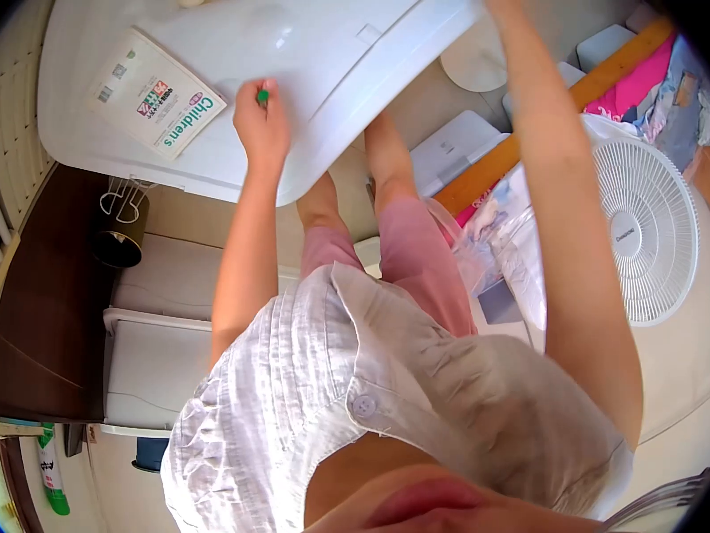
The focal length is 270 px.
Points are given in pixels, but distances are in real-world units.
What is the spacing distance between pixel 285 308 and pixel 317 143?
341mm

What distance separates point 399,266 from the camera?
526mm

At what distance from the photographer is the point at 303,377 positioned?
14.0 cm

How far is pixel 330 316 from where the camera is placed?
17.2 cm

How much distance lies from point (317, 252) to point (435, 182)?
48.8 cm

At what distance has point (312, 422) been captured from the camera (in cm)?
12.5

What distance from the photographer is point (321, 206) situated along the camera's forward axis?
2.174ft

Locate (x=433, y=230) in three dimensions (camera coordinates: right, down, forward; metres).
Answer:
(0.156, -0.073, 0.527)

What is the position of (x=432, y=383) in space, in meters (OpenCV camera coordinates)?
(0.052, 0.076, 0.162)

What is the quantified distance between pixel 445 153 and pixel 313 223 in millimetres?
571

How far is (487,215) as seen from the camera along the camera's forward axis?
689mm

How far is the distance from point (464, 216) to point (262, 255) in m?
0.598

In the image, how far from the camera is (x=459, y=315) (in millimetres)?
437

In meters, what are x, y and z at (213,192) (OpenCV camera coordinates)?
(-0.248, -0.133, 0.426)

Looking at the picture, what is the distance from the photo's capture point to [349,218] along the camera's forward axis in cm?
139.6

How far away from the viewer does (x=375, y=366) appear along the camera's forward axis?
0.438ft
